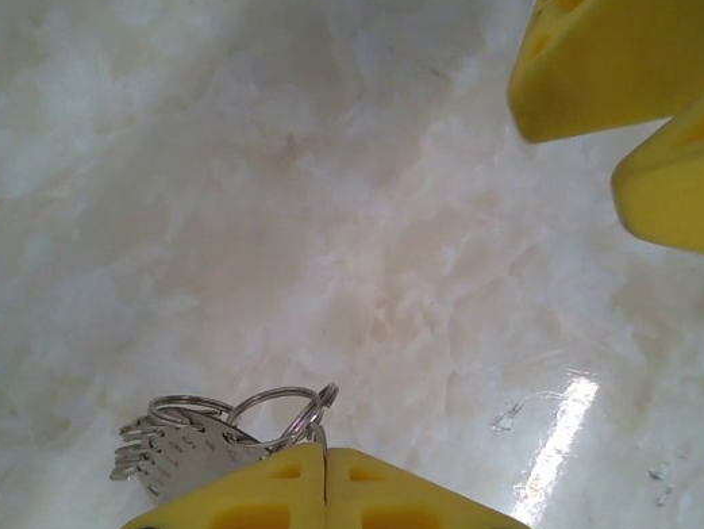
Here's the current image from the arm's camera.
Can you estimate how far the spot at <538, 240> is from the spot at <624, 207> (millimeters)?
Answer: approx 166 millimeters
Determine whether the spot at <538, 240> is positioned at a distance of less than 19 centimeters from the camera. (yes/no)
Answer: No.
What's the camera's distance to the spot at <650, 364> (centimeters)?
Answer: It's roughly 24.6 centimeters from the lens.
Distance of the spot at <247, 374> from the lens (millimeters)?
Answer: Roughly 219 millimeters from the viewpoint.
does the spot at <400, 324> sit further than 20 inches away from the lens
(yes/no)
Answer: No.
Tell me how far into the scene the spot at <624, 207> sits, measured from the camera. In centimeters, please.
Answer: 9.0 centimeters or so.
